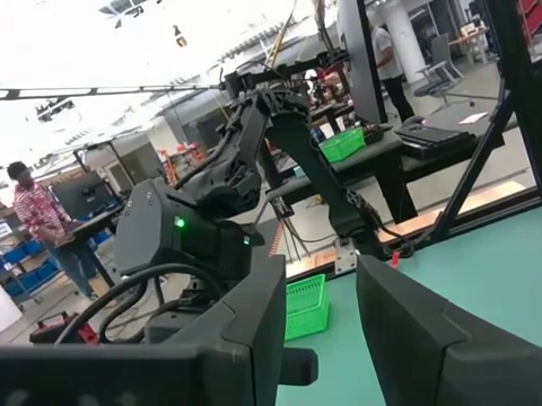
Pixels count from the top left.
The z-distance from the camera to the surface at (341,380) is 52.2 centimeters.
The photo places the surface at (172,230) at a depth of 29.5 centimeters.
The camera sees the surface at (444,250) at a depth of 69.7 centimeters.
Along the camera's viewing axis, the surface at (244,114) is 49.2 centimeters out.
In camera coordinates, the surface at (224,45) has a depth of 475.0 centimeters.
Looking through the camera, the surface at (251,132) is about 46.1 centimeters away.
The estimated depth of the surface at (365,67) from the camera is 101.5 centimeters.
